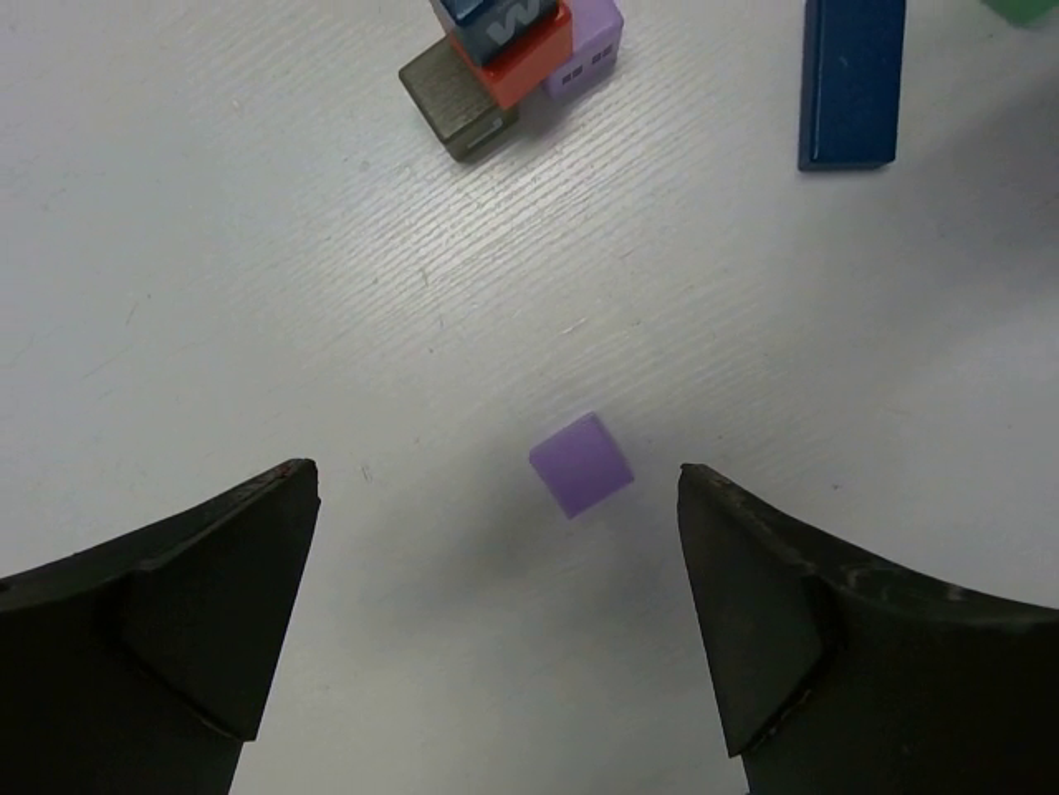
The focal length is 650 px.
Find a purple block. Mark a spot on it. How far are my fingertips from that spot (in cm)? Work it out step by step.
Where the fingertips would meet: at (493, 477), depth ≈ 14.9 cm
Purple block: at (579, 462), depth ≈ 24.8 cm
Forward = object depth − fingertip depth = 24.8 − 14.9 = 9.9 cm
Right of the fingertips ≈ 2.9 cm
Down from the fingertips ≈ 0.6 cm
Straight-line distance = √(forward² + right² + down²) = √(9.9² + 2.9² + 0.6²) = 10.3 cm
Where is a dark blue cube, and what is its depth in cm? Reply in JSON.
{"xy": [487, 25], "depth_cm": 16.6}
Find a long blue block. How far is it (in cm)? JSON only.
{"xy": [854, 37], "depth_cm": 21.8}
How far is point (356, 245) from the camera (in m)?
0.254
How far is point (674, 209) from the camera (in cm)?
24.4
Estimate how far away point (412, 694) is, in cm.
28.0
